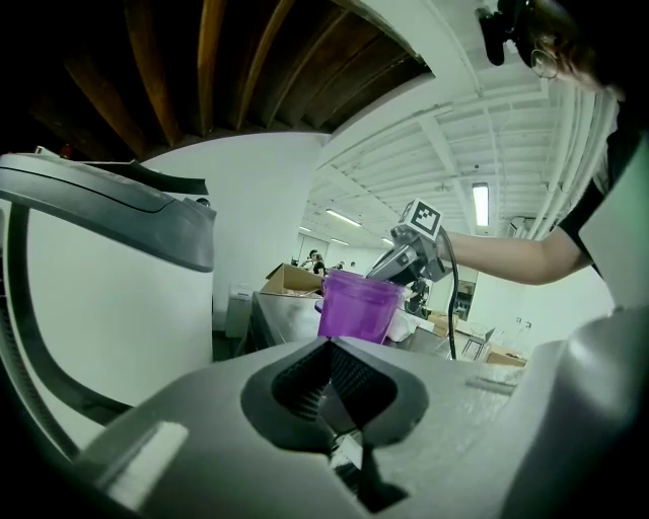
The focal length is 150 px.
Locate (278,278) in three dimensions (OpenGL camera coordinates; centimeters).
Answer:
(-31.0, -11.4, -96.9)

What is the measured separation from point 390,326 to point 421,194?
2.801 meters

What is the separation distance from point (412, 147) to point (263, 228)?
195.7 centimetres

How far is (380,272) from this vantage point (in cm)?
28.0

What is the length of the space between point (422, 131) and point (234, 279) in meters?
2.432

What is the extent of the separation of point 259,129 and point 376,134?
112.3 cm

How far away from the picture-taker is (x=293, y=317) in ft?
1.353

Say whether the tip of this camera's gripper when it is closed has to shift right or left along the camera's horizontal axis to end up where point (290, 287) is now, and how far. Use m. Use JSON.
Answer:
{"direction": "left", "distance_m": 0.275}

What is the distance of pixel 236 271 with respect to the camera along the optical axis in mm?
1278

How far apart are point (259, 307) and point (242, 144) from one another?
1440 mm

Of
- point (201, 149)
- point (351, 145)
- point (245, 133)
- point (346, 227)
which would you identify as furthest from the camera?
point (346, 227)

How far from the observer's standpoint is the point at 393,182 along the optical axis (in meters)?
2.310

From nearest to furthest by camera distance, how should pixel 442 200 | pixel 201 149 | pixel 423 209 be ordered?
pixel 423 209 → pixel 201 149 → pixel 442 200

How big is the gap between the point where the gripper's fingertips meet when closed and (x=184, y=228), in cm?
23.9

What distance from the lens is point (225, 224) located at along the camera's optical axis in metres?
1.148

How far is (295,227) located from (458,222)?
11.099 feet

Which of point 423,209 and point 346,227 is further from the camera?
point 346,227

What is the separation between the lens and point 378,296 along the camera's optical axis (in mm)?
237

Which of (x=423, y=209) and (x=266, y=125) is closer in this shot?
(x=423, y=209)

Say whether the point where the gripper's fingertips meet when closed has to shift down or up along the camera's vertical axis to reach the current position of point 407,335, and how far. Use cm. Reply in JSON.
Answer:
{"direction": "down", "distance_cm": 16.5}

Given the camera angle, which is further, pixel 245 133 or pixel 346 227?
pixel 346 227

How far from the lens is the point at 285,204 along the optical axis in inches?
57.04

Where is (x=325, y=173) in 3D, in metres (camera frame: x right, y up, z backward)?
(-0.018, 1.504, -2.439)

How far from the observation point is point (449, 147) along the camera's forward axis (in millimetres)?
1168

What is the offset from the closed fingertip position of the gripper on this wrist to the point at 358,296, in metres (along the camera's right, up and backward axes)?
(0.044, -0.004, -0.131)

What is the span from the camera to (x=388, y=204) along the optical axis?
312.1 centimetres

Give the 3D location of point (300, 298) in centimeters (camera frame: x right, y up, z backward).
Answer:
(-10.7, -16.0, -63.2)
